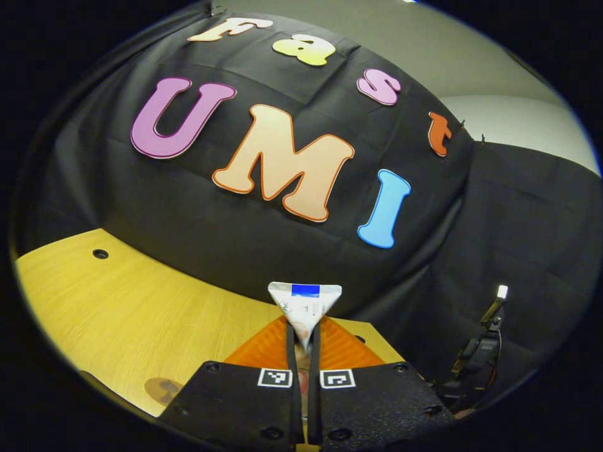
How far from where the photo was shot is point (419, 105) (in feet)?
1.987

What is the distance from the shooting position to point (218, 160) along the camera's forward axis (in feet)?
1.612

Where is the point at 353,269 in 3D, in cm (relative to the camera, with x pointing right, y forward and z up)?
(17.6, 64.5, -16.4)

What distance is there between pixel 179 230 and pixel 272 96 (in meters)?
0.528

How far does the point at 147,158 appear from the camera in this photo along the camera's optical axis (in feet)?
1.420

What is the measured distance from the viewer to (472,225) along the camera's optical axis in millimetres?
554

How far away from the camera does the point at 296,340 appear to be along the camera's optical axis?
10.5cm

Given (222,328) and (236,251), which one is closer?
(222,328)

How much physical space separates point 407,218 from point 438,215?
0.153 meters

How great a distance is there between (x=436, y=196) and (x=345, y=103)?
0.520 m

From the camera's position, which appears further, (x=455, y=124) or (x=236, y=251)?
(x=455, y=124)

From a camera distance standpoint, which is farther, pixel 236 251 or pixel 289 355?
pixel 236 251

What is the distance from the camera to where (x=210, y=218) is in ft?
1.724

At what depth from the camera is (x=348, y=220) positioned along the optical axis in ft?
2.030

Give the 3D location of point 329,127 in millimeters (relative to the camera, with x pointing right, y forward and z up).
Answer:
(84, 552, 350)

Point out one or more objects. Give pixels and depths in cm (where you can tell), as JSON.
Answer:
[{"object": "brown round disc", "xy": [162, 389]}, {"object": "white toothpaste tube", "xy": [306, 302], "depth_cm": 12.6}]

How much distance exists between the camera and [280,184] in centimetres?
55.0

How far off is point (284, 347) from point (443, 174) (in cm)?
87.6
